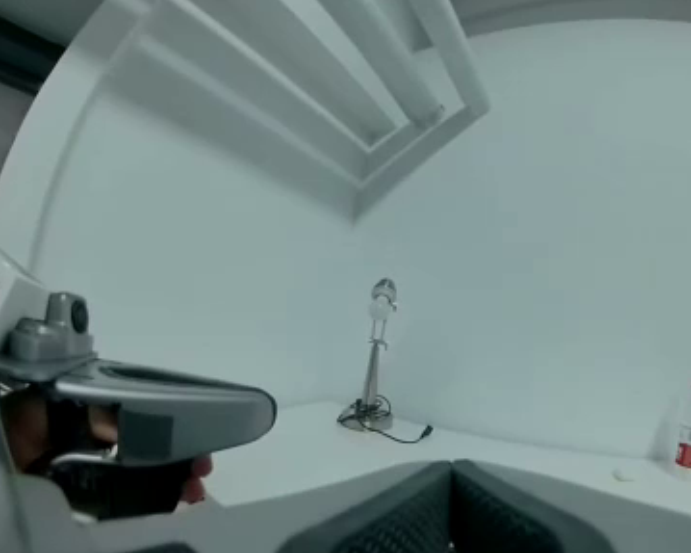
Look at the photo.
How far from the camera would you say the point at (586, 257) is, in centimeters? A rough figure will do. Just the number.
60

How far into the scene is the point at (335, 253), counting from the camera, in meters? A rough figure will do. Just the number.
1.14

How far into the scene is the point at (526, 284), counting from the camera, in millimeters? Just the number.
697

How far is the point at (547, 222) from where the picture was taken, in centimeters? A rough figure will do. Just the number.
69

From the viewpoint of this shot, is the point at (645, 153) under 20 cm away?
No

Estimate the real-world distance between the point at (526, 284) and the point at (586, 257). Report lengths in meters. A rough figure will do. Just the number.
0.19

